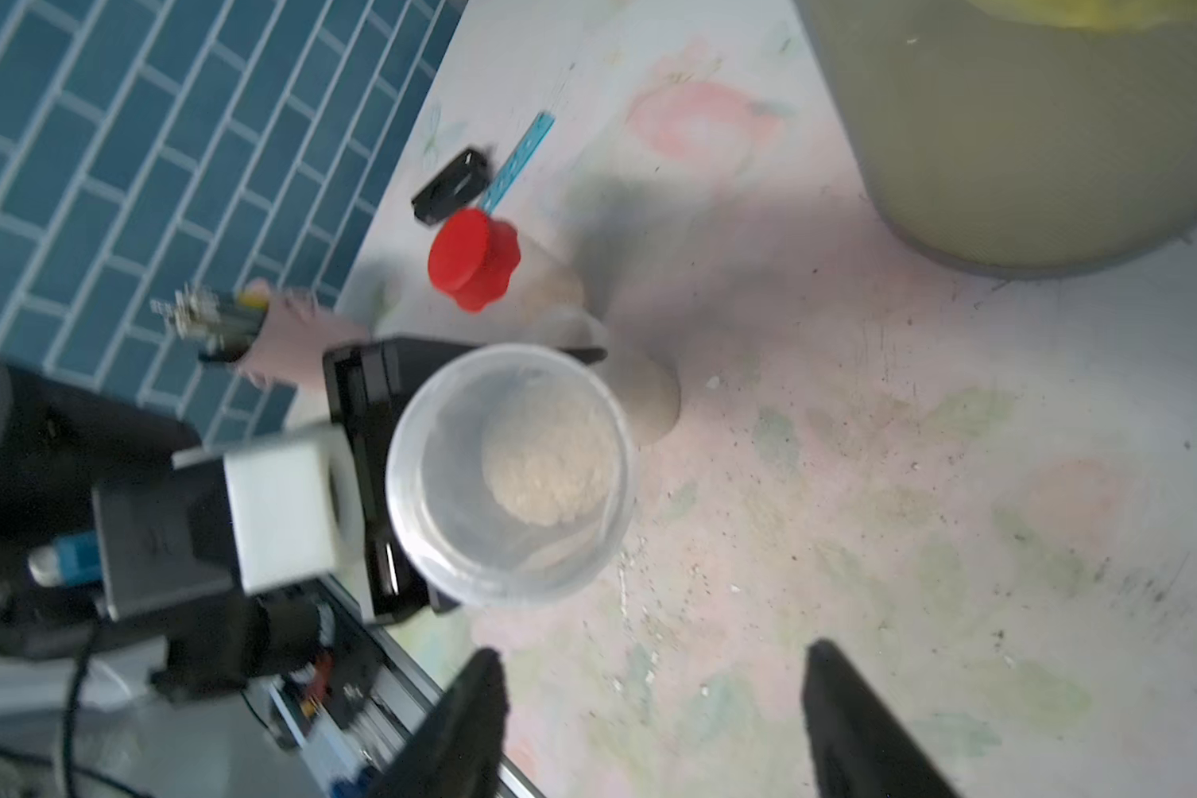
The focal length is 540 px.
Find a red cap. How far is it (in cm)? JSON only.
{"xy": [471, 262], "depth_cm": 38.9}
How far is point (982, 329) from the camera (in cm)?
33.0
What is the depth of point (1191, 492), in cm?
26.5
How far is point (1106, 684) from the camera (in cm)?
26.1
